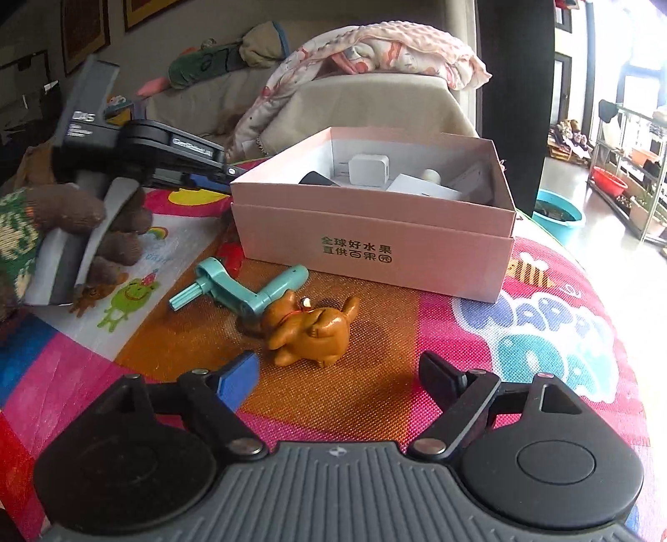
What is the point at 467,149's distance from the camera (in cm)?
30.4

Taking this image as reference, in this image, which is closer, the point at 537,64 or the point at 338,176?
the point at 338,176

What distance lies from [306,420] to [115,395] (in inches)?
3.69

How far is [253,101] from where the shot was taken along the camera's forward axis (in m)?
1.037

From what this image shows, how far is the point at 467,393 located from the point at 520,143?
3.383 ft

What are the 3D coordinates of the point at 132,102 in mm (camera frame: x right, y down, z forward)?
(-1064, -926, 1147)

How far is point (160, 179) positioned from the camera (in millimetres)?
215

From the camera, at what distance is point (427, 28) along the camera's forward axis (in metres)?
0.393

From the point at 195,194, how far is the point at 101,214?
26.3 centimetres

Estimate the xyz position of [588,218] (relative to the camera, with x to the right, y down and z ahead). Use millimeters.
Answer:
(1511, -380, 1400)

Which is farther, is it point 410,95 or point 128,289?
point 410,95

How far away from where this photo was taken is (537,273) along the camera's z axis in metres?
0.214

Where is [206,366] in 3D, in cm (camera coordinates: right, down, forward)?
(-7.8, 5.1, 17.0)

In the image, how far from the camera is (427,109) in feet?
1.323

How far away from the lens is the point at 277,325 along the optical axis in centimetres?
15.9

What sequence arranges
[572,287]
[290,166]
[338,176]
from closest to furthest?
[572,287], [290,166], [338,176]

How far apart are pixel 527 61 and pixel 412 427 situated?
1.011 meters

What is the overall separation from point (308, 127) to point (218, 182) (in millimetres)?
291

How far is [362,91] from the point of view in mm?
418

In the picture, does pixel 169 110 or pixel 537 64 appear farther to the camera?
pixel 169 110

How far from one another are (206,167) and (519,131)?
3.158ft

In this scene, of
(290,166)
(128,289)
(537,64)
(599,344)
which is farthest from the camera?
(537,64)

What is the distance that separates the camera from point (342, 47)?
407 millimetres
